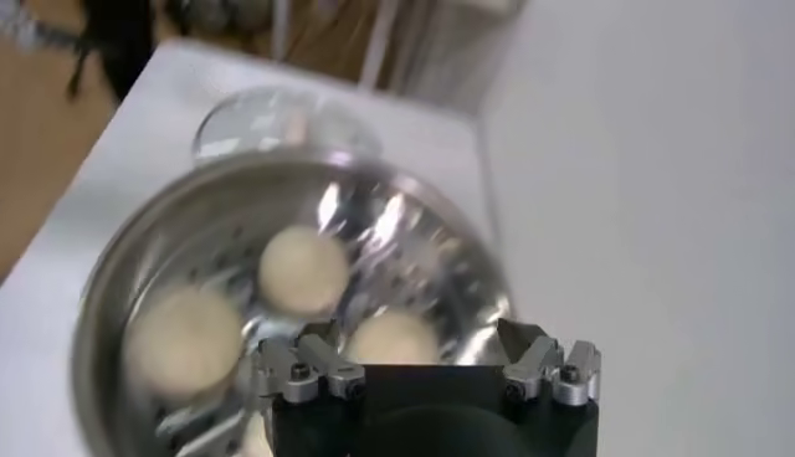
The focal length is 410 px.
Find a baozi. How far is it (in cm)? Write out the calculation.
Location: (302, 268)
Edges: (262, 253), (345, 291)
Size in the image = sqrt((345 - 262)**2 + (291 - 253)**2) = 91 px
Real size ~ 7.6 cm
Depth = focal length * real size / size in the image = 410 * 7.6 / 91 = 34.2 cm
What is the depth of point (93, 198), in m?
0.509
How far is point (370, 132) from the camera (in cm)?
73.2
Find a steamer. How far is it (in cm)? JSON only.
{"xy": [124, 262], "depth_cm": 27.3}
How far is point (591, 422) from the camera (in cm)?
14.1
